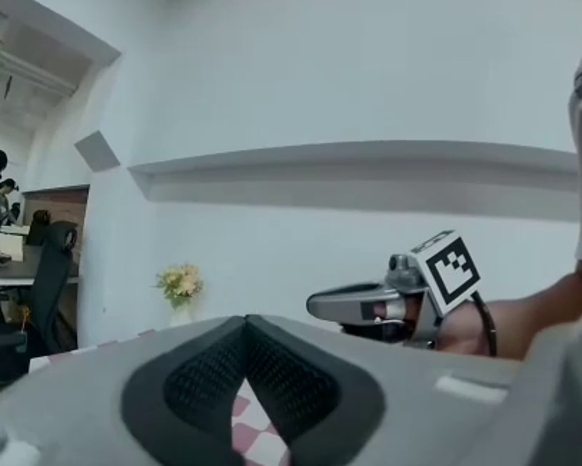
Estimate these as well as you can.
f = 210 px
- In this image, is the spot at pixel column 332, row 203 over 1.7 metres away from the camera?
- no
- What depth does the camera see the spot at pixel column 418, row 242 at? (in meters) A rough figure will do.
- 0.62 metres
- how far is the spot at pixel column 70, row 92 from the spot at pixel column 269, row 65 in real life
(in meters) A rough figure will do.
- 3.15 metres
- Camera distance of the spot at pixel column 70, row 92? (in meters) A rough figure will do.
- 1.55 metres
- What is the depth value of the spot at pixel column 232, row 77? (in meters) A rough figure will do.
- 0.67 metres
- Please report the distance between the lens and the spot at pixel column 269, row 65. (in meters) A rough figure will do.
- 0.62 metres
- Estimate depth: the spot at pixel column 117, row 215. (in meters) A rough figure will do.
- 0.84 metres
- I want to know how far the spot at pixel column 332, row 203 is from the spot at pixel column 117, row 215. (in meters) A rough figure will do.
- 0.98 metres
